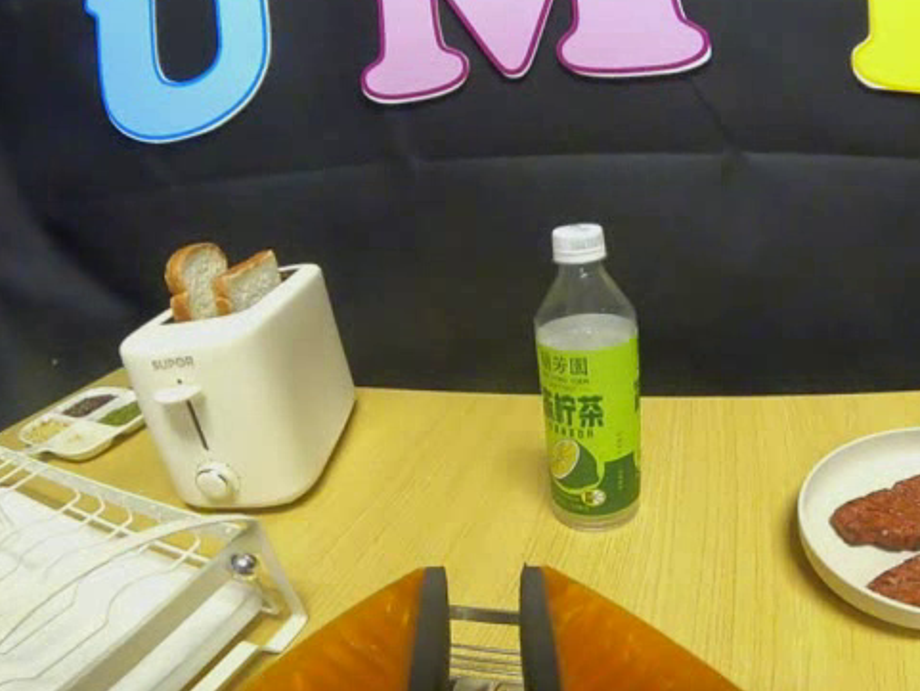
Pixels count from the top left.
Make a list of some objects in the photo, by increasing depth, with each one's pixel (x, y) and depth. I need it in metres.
green labeled plastic bottle: [586, 328], 0.332 m
white toaster: [249, 406], 0.399 m
bread slice: [192, 268], 0.463 m
bread slice: [243, 284], 0.470 m

